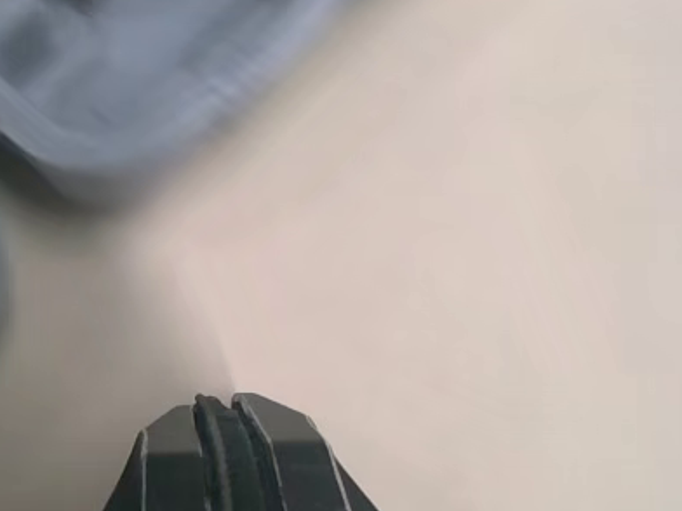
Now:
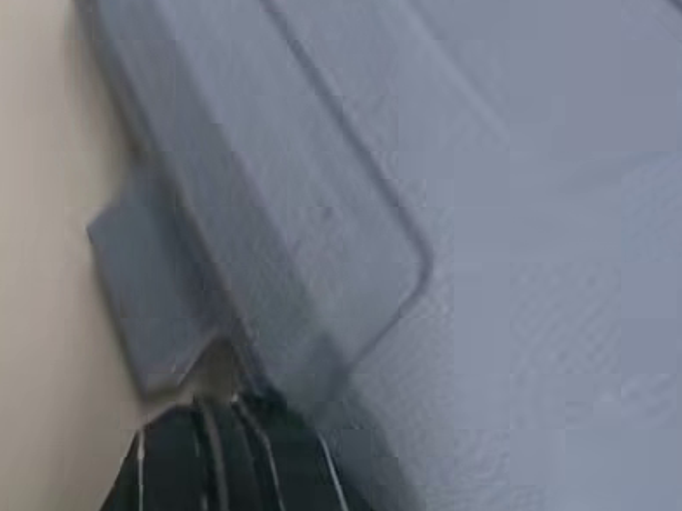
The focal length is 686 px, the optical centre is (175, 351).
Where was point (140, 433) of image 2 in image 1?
on the gripper
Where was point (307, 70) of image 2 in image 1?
out of view
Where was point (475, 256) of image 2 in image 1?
out of view
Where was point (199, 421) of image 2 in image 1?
on the gripper
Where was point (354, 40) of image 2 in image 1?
out of view
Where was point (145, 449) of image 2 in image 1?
on the gripper
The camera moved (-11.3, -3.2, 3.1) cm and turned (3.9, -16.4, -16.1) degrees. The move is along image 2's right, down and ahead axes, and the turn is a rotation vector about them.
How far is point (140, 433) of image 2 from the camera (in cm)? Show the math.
Match in image 1: it moves with the camera, so can't triangulate
Depth by eye ~ 7.7 cm
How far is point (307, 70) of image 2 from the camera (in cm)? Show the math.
Match in image 1: out of view, so can't triangulate
Depth by eye ~ 10.8 cm
